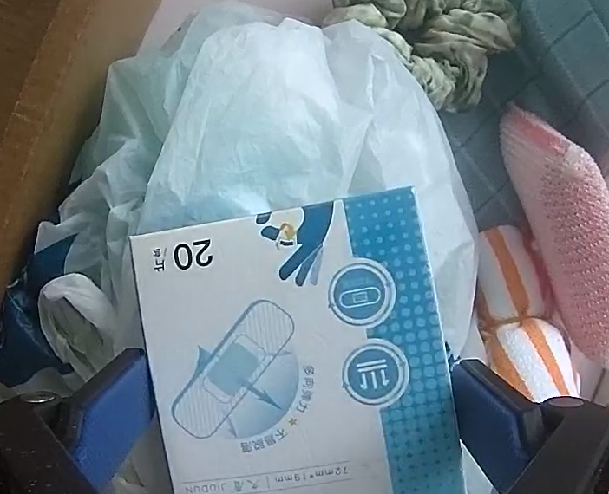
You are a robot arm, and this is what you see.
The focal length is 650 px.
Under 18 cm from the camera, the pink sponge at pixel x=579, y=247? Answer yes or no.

No.

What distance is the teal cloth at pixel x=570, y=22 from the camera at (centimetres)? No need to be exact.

25 cm.

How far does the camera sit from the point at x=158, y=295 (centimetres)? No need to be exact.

14 cm.

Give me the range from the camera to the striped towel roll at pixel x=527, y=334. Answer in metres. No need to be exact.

0.24 m.

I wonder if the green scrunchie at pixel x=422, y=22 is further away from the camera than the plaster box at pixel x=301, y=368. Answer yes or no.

Yes.

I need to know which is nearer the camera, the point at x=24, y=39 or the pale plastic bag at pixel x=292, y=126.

The pale plastic bag at pixel x=292, y=126.

